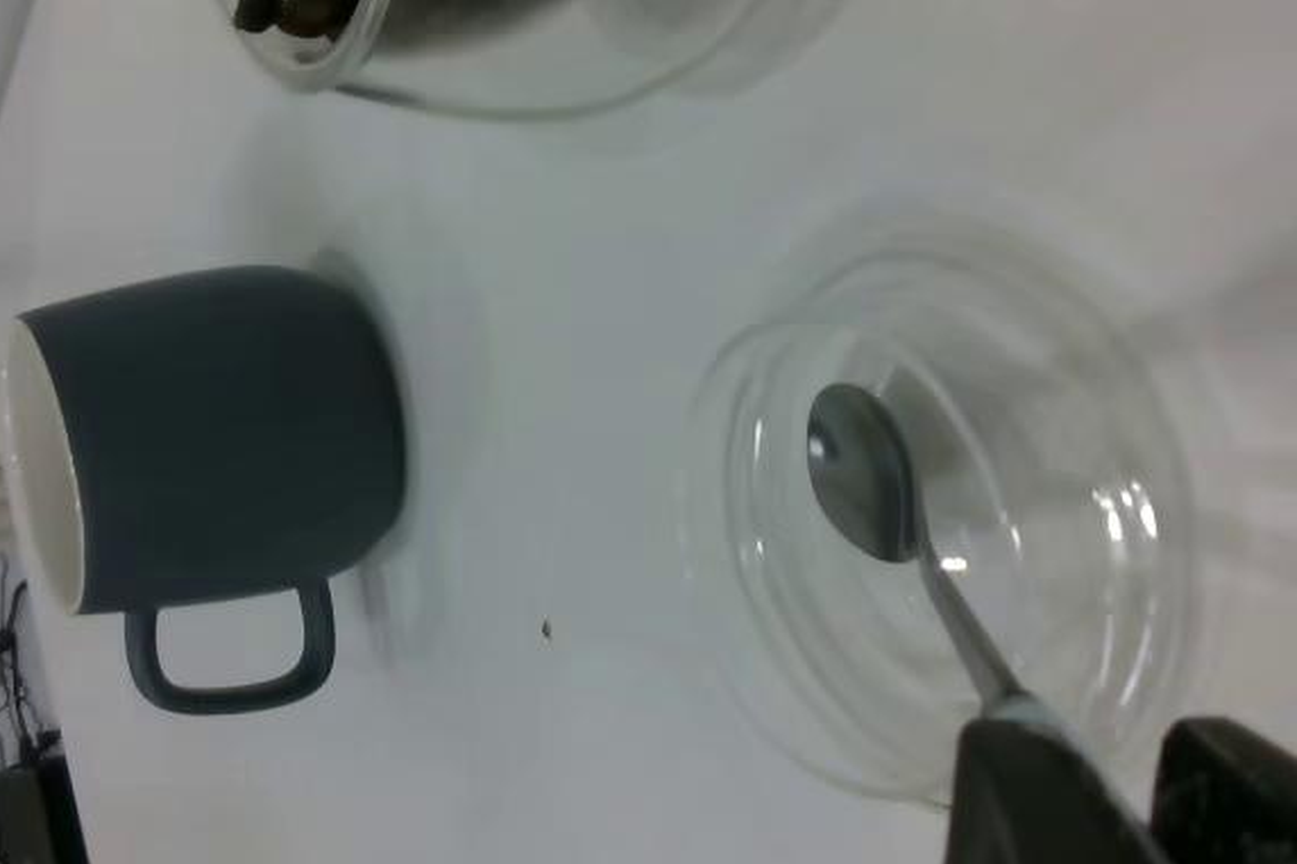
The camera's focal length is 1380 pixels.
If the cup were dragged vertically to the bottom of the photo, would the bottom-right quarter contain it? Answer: no
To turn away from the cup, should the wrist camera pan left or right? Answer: right
